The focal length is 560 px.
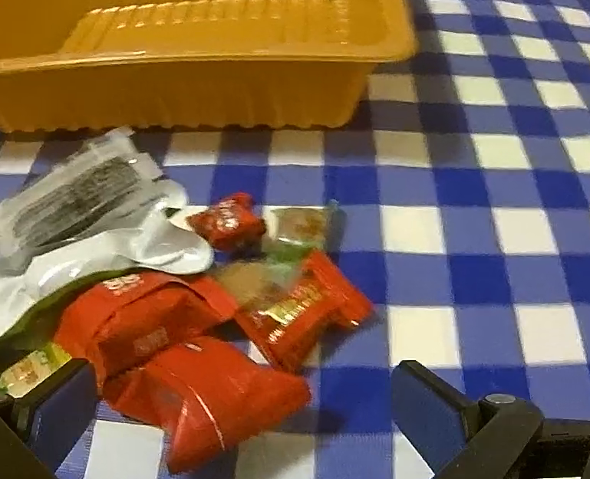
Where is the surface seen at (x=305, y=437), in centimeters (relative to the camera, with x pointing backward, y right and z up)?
(-19.6, 0.5, -7.0)

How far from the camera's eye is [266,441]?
0.195 m

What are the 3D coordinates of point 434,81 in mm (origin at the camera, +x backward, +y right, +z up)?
(-335, 86, 96)

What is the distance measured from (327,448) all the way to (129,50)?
196 millimetres

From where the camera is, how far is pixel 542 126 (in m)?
0.306

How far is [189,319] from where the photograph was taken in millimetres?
215

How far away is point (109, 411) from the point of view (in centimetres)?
20.3

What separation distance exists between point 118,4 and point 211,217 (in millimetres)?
270

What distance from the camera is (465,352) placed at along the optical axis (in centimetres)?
21.7

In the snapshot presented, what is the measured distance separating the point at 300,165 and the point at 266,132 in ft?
0.104

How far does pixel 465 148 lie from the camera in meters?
0.295

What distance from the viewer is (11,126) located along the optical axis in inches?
12.27

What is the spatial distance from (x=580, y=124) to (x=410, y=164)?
0.382ft

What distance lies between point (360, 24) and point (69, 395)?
293 millimetres

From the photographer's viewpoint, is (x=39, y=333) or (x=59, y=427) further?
(x=39, y=333)

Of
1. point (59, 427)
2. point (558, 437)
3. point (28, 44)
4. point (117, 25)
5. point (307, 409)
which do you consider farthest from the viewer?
point (117, 25)

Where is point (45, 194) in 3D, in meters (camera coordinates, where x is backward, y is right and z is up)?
(-0.256, -0.118, 0.022)

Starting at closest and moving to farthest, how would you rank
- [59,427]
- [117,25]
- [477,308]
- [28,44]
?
[59,427], [477,308], [28,44], [117,25]

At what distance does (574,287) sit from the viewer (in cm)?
23.4

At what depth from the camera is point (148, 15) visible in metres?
0.406

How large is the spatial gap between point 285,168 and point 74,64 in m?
0.117

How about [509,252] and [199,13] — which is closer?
[509,252]

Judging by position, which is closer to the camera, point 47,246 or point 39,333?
point 39,333
